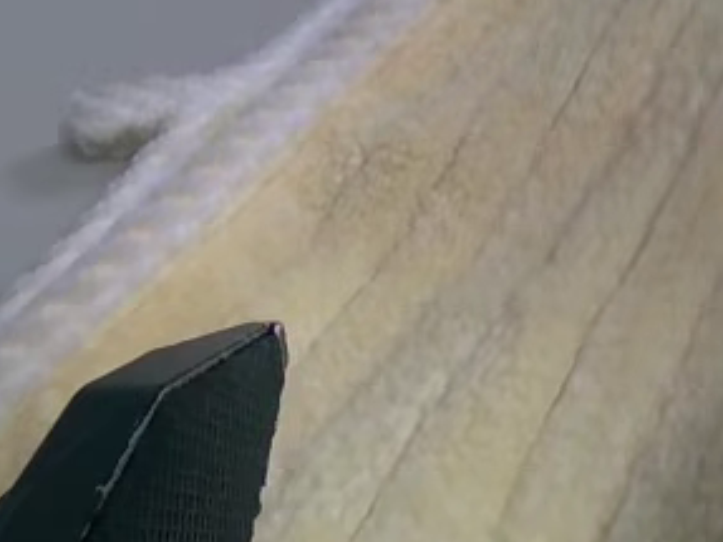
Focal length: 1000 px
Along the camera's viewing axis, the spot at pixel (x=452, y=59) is 164 mm out.
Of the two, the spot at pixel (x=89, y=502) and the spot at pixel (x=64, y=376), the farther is the spot at pixel (x=64, y=376).
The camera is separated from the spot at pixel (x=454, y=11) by 174 mm.
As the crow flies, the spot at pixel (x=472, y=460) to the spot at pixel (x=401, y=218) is 39 mm.
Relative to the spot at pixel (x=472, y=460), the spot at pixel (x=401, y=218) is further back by 25 mm.
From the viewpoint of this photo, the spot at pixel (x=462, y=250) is 135 mm away.
